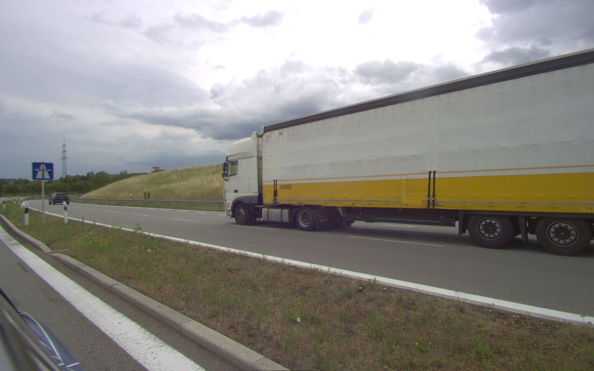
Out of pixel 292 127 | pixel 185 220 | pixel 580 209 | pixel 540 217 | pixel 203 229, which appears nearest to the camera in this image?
pixel 580 209

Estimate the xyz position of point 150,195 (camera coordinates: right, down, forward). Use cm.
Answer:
(-1820, 142, 3949)

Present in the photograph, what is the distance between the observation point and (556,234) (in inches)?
252

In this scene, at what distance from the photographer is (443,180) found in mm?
7828

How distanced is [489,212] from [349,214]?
4197 mm

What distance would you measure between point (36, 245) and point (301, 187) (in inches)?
311

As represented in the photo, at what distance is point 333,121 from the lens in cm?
1018

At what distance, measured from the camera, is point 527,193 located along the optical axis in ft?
21.9

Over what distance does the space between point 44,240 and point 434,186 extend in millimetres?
11235

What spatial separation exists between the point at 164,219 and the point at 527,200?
16.3 metres

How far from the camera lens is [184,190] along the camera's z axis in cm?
4012

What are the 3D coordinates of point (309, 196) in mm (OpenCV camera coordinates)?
(613, 416, 10885)

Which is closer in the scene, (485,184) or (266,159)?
(485,184)

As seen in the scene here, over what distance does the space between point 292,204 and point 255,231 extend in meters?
1.67

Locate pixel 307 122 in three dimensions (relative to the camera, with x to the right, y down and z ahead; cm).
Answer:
(54, -211, 1088)

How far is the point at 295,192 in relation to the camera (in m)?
11.3

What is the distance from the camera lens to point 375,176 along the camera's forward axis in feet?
29.9

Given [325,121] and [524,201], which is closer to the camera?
[524,201]

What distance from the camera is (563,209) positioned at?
629 cm

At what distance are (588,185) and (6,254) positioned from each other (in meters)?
12.9

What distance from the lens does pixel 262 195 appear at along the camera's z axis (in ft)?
41.4

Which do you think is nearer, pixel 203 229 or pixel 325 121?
pixel 325 121

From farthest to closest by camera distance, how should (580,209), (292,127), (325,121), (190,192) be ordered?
(190,192) > (292,127) > (325,121) > (580,209)
